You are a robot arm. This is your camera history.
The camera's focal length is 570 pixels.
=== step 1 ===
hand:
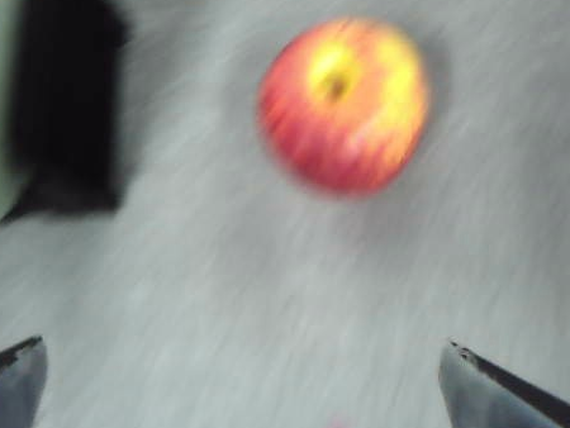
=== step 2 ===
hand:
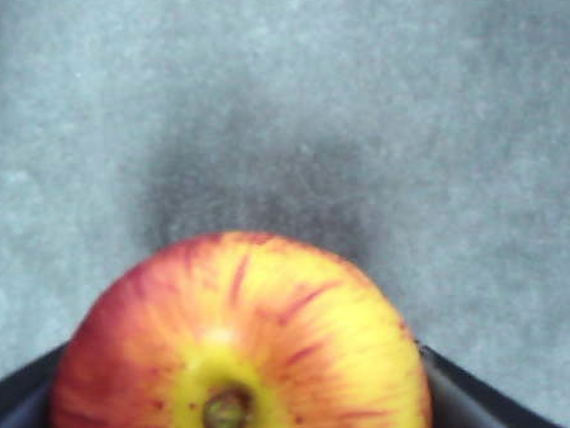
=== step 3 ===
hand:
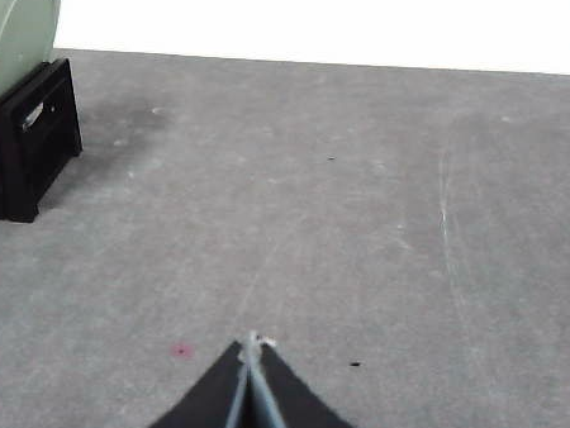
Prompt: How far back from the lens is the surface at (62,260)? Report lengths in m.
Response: about 0.347 m

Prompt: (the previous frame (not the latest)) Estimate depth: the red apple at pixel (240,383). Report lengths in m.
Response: about 0.091 m

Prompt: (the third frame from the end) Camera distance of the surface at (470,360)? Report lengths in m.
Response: about 0.121 m

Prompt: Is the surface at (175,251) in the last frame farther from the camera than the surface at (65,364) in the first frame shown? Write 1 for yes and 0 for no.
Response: 1

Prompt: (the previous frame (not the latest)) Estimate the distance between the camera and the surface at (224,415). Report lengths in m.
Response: about 0.089 m

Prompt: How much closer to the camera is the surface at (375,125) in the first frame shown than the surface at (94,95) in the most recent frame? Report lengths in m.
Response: 0.353 m

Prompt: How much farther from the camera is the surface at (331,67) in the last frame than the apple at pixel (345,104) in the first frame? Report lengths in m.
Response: 0.481 m

